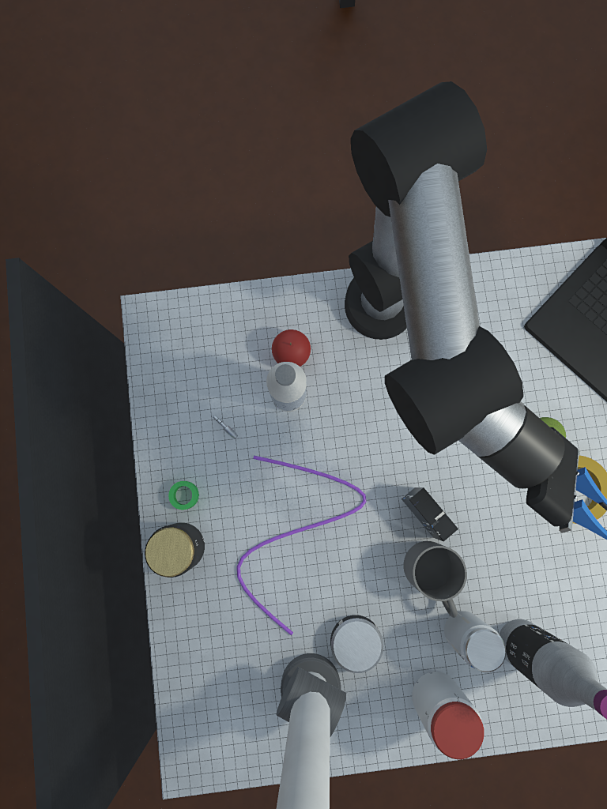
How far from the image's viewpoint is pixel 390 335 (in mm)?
1043

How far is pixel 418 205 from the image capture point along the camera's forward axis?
0.60m

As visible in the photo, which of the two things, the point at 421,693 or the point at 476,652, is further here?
the point at 421,693

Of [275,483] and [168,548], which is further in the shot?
[275,483]

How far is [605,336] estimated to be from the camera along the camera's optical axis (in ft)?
3.47

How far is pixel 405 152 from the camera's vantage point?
0.59 meters

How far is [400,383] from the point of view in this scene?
594 mm

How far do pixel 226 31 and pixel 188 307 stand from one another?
4.858ft

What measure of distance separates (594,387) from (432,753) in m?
0.67

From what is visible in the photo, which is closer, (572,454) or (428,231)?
(428,231)

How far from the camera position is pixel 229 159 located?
6.523 ft

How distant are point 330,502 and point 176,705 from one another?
41.7cm

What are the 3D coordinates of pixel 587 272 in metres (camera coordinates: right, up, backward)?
(0.511, 0.237, -1.073)

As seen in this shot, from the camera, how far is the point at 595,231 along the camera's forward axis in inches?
76.82

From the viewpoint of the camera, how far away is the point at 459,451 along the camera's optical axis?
1040 mm

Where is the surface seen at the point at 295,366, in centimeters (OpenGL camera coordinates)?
(-1.3, 5.8, -91.6)

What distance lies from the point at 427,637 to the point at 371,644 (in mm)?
104
